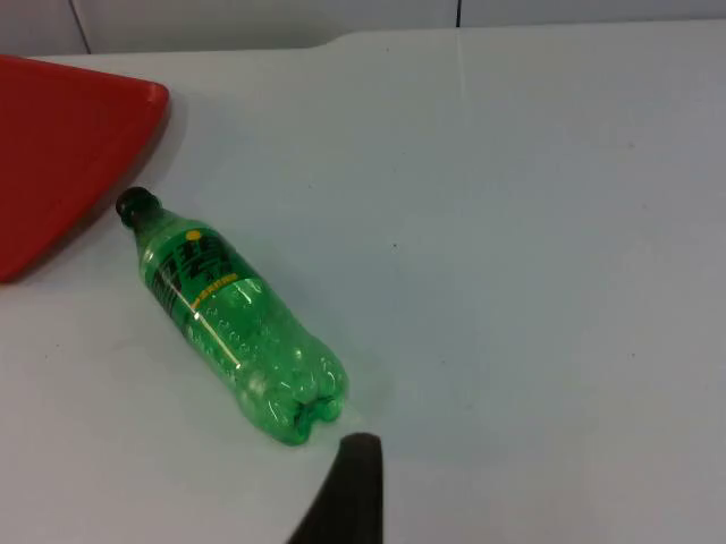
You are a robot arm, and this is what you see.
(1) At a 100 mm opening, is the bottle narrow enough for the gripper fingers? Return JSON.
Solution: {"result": true}
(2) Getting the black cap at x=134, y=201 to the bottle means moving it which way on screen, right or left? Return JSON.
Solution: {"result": "right"}
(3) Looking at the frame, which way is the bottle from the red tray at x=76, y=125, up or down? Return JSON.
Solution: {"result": "down"}
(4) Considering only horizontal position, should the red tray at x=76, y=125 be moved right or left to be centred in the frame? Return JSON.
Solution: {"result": "right"}
